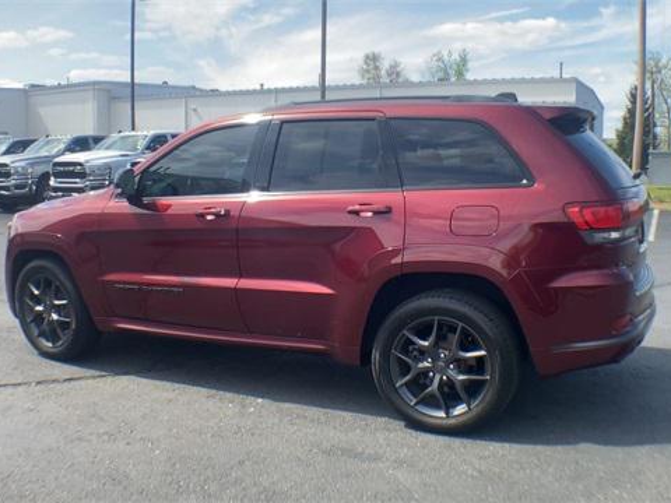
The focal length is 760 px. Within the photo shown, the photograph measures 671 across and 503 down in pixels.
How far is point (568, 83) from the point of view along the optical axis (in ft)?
143

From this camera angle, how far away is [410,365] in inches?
169

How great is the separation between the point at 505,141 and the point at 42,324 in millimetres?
3703

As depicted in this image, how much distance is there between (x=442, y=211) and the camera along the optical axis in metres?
4.11

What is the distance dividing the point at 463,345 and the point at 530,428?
0.62 m

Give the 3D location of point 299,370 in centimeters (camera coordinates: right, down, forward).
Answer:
(-25, 86, 543)

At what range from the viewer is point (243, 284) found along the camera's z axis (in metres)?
4.71

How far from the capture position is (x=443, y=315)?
13.5 ft

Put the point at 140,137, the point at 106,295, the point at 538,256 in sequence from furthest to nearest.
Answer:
the point at 140,137 > the point at 106,295 > the point at 538,256

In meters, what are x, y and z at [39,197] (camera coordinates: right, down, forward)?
(-7.29, -1.33, 19.08)

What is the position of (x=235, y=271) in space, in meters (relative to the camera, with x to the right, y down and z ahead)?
(-0.62, 0.13, 4.75)

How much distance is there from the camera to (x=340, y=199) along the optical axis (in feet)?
14.4

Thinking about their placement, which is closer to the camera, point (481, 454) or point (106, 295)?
point (481, 454)

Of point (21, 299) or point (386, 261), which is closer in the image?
point (386, 261)

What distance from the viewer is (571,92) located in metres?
43.3

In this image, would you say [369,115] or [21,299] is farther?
[21,299]

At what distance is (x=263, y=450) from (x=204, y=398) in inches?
38.4

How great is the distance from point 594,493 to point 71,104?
6633 cm

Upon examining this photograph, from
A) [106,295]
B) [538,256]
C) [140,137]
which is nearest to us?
[538,256]

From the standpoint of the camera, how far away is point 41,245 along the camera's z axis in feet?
18.4

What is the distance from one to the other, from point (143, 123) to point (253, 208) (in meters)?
57.0

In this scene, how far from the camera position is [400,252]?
13.7 ft

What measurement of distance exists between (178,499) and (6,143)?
21.9 m
